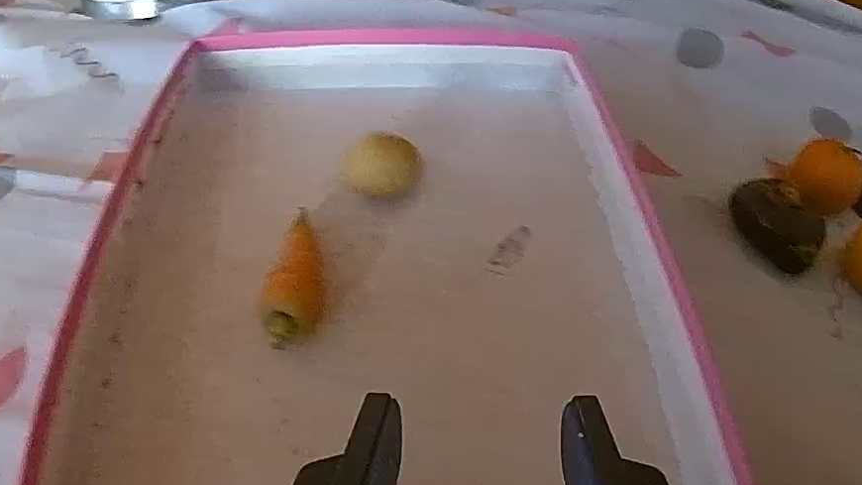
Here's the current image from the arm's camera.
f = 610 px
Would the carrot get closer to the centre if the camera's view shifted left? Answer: yes
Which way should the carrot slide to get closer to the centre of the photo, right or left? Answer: right
